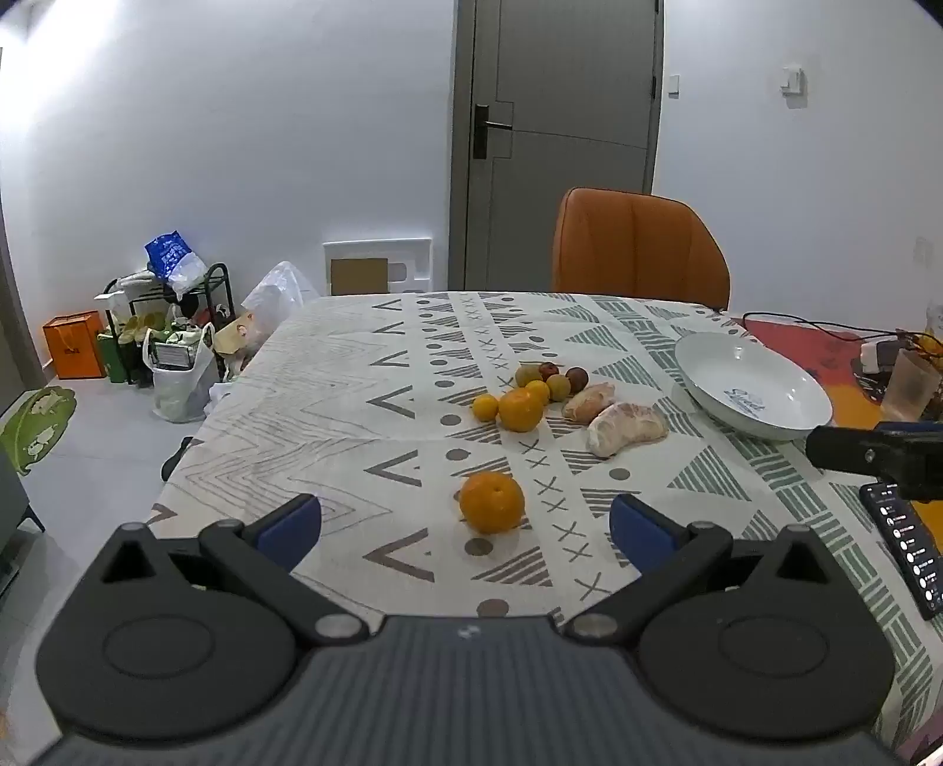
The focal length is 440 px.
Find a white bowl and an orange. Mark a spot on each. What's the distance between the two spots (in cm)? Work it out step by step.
White bowl: at (741, 381), depth ≈ 46.3 cm
Orange: at (489, 498), depth ≈ 27.2 cm
Difference in the image plane ≈ 33.3 cm
Depth difference = 46.3 - 27.2 = 19.1 cm
Total distance = √(difference in the image plane² + depth difference²) = √(33.3² + 19.1²) = 38.4 cm
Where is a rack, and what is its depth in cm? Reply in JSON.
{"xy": [214, 280], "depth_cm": 164.9}
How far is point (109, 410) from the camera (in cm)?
156.7
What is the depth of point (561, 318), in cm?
59.1
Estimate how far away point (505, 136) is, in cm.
156.6
